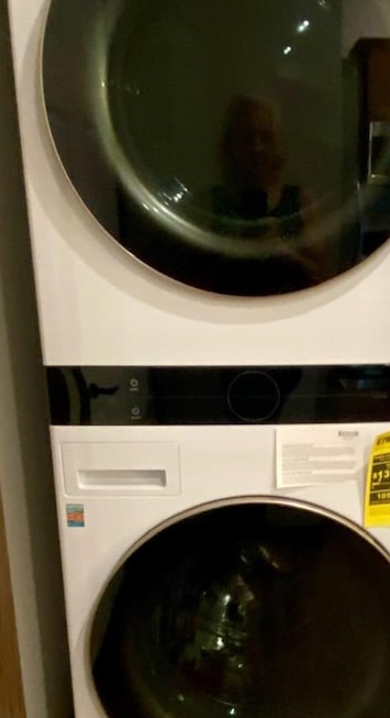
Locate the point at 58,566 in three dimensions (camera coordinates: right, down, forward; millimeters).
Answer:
(-252, 385, 1467)

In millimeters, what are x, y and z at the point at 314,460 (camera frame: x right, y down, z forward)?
(160, 133, 999)

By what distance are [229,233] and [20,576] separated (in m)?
0.67

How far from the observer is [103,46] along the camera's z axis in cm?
86

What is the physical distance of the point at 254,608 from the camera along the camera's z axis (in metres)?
1.12

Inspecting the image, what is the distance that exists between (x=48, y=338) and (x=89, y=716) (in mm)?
568

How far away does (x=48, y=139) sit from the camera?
0.91 meters

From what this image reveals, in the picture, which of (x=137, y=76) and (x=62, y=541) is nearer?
(x=137, y=76)

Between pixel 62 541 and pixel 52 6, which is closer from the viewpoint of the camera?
pixel 52 6

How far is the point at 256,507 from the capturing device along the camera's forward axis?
1.02m

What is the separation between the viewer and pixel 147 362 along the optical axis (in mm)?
984

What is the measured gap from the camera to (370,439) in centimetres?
99

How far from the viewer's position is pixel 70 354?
38.9 inches

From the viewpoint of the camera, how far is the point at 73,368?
100cm

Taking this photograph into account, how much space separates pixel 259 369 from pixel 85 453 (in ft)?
0.85

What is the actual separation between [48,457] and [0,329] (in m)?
0.34

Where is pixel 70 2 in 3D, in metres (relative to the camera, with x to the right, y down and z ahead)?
(-0.14, -0.41, 0.84)

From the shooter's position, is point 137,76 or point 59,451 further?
point 59,451

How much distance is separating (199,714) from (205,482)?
381 millimetres

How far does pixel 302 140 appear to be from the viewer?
0.88 meters

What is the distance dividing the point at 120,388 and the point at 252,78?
426 millimetres
